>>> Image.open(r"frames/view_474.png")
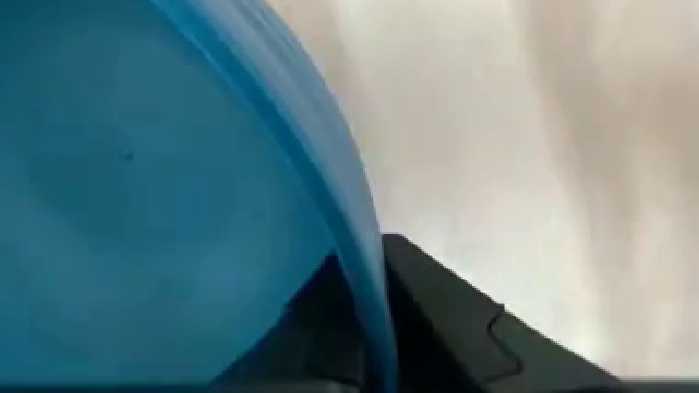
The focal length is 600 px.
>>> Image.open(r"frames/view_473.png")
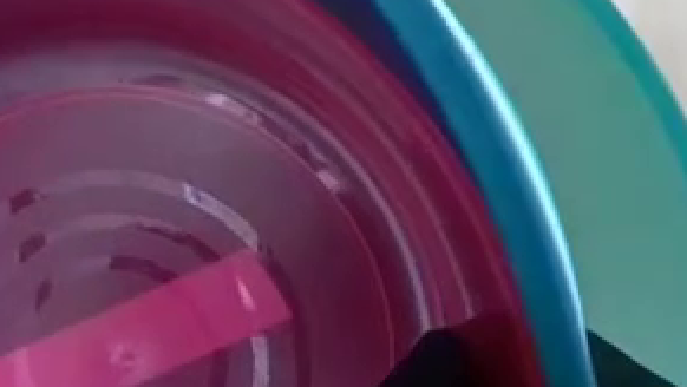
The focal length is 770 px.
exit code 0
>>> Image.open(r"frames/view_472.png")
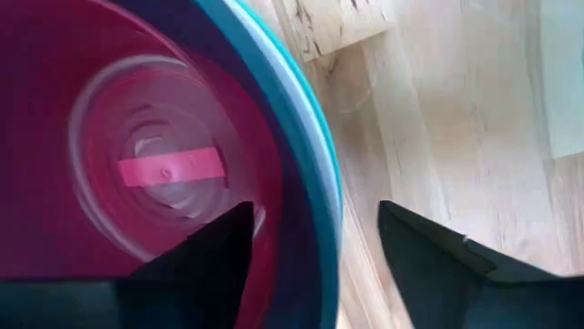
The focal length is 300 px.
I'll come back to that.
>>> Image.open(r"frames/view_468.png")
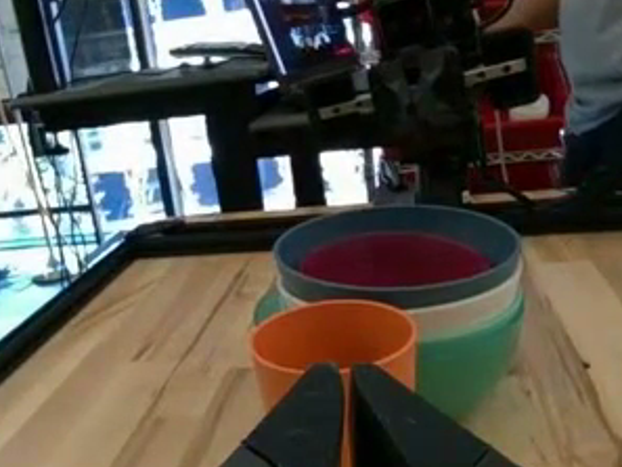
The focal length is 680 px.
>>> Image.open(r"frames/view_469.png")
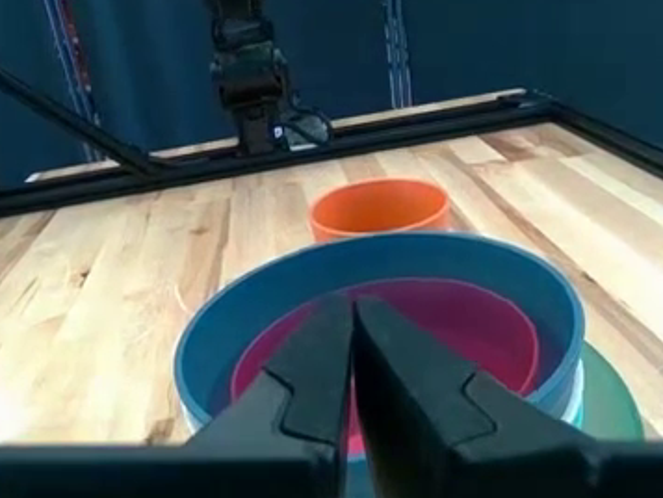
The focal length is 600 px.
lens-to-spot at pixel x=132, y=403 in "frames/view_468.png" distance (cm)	47.7
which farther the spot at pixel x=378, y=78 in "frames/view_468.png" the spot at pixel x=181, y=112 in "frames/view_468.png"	spot at pixel x=181, y=112 in "frames/view_468.png"
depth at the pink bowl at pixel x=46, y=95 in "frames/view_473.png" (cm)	13.4
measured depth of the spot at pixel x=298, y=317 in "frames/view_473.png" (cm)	12.9
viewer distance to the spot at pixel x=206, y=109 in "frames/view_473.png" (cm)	12.7
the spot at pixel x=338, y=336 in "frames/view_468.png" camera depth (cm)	39.0
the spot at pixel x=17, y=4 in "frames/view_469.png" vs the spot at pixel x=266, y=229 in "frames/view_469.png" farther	spot at pixel x=17, y=4 in "frames/view_469.png"
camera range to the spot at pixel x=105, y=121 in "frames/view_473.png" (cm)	13.2
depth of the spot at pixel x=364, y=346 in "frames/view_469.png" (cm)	8.9
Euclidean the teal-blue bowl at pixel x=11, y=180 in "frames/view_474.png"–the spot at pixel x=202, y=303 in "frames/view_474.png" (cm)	5.0
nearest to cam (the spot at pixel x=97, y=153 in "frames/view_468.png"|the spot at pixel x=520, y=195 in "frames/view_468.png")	spot at pixel x=520, y=195 in "frames/view_468.png"
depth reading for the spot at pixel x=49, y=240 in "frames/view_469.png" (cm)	64.1
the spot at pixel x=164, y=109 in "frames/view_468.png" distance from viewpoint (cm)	111.5
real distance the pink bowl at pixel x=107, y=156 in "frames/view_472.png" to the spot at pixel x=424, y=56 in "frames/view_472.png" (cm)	15.9
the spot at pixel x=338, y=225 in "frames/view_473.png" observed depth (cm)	12.5
